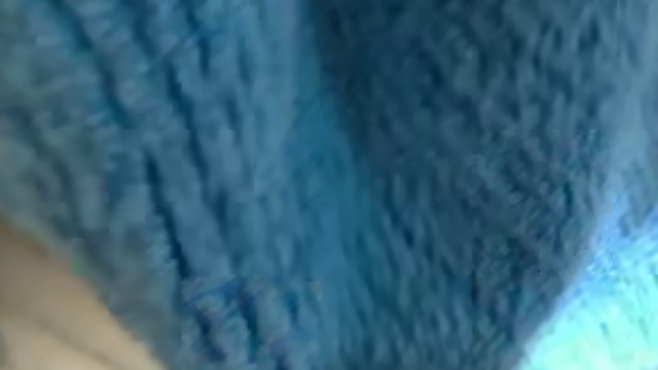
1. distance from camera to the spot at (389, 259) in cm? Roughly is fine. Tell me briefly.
8 centimetres.
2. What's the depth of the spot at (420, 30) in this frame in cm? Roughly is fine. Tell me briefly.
Estimated at 8 centimetres.
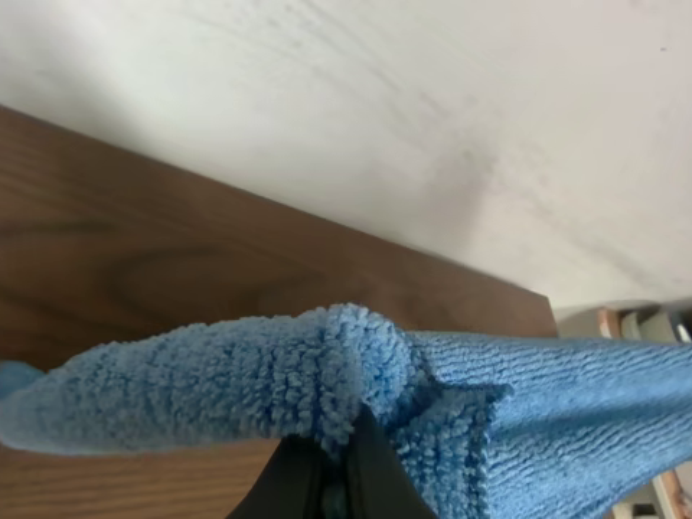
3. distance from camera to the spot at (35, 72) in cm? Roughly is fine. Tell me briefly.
30 centimetres.
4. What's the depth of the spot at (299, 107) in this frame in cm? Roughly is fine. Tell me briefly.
Estimated at 38 centimetres.
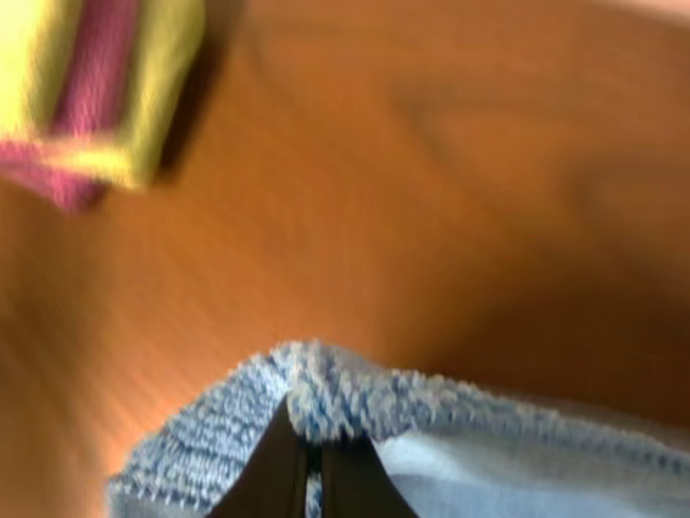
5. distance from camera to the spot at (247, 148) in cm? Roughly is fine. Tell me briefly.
26 centimetres.
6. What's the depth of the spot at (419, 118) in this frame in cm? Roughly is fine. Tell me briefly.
Estimated at 24 centimetres.
